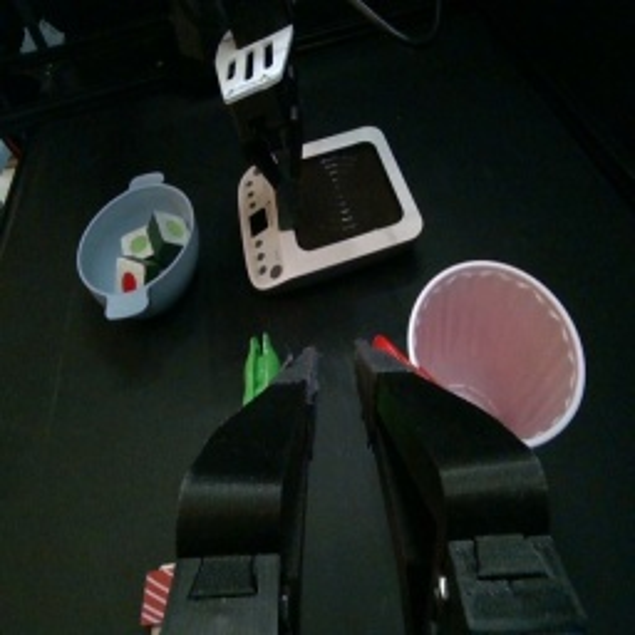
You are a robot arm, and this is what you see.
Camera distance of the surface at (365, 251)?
Looks like 43.0 cm.
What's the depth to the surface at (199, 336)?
The camera is 43.9 cm from the surface at (199, 336).
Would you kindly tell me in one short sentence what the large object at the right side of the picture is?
It is a pinkish-white cup or tub with an open, round rim.
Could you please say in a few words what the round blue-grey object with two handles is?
A small two-handled bowl or pot
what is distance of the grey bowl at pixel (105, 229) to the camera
Its depth is about 47.5 cm.
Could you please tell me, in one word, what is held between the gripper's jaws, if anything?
Nothing
